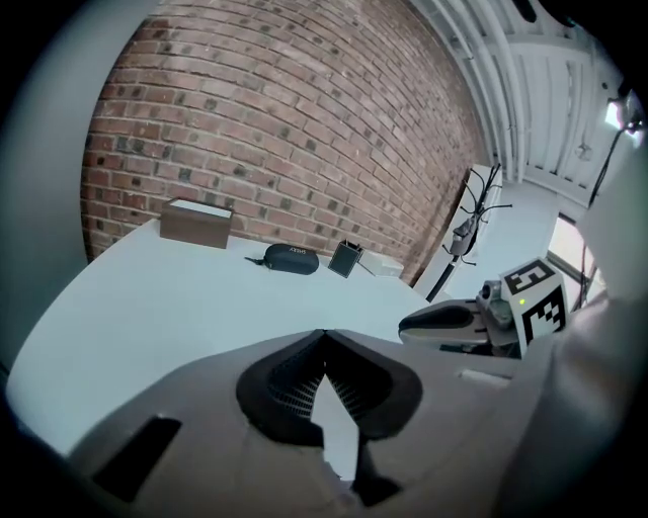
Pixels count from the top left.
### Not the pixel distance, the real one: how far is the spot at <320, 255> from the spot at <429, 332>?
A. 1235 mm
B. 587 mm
B.

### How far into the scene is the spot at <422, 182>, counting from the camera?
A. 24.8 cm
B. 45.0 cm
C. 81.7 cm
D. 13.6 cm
C.

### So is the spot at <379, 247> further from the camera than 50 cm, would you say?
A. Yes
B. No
A.

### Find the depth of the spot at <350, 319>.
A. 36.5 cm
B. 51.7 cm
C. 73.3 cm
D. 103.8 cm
A.

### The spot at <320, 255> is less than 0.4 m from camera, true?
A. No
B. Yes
A.

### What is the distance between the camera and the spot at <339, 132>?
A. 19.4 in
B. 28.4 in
A.

